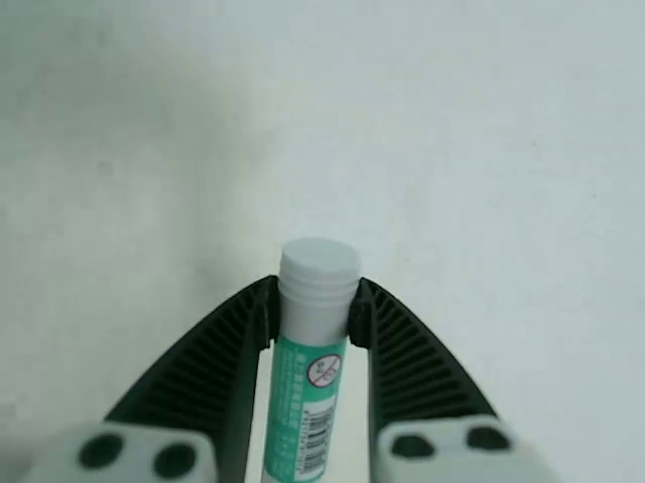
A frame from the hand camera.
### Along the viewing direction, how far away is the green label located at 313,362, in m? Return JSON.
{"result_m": 0.134}

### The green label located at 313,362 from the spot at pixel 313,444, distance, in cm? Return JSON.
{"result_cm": 2.9}

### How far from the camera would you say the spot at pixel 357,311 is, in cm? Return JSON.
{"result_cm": 13.1}

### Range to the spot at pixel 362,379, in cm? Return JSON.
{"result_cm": 22.5}

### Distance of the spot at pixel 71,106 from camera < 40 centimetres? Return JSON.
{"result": true}

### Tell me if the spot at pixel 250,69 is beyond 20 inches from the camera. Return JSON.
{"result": false}

